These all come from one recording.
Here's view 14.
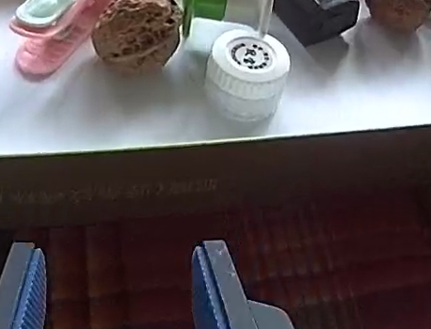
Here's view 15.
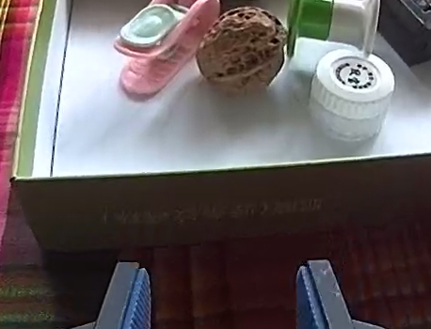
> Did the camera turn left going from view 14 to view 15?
yes
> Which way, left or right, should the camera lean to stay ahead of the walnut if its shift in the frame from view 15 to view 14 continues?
left
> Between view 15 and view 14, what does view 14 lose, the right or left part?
left
